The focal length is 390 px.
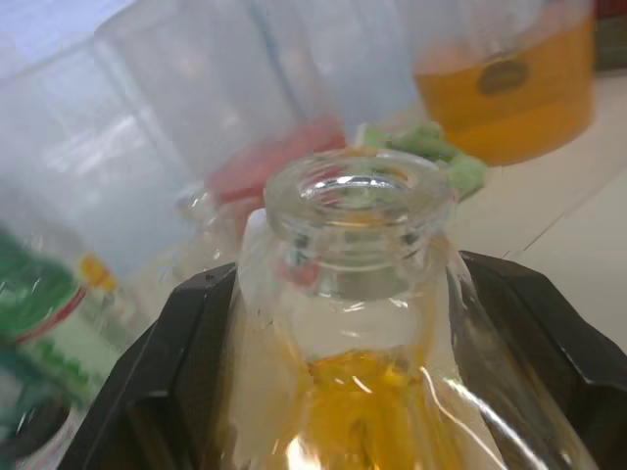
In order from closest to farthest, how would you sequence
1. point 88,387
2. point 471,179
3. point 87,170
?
point 88,387 < point 471,179 < point 87,170

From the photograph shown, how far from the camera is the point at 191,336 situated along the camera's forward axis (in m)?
0.07

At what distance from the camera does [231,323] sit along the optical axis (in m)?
0.08

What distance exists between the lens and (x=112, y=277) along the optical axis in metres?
0.33

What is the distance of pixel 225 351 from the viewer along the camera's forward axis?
7.5cm

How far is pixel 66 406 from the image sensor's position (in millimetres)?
216

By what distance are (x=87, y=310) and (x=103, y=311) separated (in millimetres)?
21

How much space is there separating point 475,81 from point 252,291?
330 millimetres

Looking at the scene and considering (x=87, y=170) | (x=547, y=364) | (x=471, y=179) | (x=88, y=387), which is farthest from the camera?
(x=87, y=170)

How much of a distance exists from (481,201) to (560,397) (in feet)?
1.07

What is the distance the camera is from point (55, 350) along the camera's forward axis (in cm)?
24.2

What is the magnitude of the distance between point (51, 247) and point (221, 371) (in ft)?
0.92

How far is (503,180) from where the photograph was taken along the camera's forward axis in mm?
372

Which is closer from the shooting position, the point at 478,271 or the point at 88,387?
the point at 478,271

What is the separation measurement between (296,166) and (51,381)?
0.796ft

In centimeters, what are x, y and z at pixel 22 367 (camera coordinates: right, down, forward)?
(-17.8, 8.1, 23.3)

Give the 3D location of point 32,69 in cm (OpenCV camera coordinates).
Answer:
(-32.1, -19.1, 43.6)

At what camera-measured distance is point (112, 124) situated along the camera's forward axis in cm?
48.2

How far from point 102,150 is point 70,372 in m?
0.34

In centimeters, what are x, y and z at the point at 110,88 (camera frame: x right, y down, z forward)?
(-24.2, -17.5, 45.6)

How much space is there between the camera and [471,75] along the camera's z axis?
33.4 cm

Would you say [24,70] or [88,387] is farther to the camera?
[24,70]

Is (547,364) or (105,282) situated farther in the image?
(105,282)
